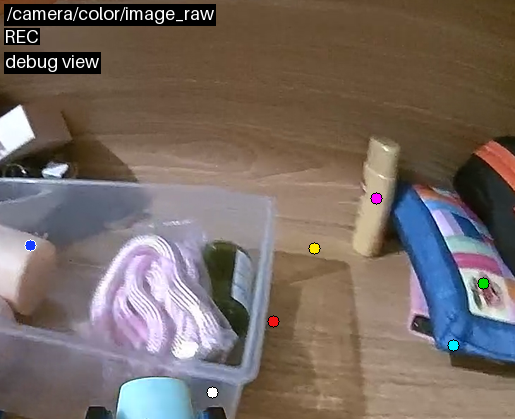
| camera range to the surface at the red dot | 29.1 centimeters |
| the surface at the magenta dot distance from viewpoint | 35.3 centimeters |
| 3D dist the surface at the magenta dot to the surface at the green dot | 12.3 centimeters |
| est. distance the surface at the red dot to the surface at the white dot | 13.6 centimeters |
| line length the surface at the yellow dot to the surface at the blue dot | 23.7 centimeters |
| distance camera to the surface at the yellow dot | 38.5 centimeters |
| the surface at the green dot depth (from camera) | 25.1 centimeters |
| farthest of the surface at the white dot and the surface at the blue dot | the surface at the blue dot |
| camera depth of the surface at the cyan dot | 23.2 centimeters |
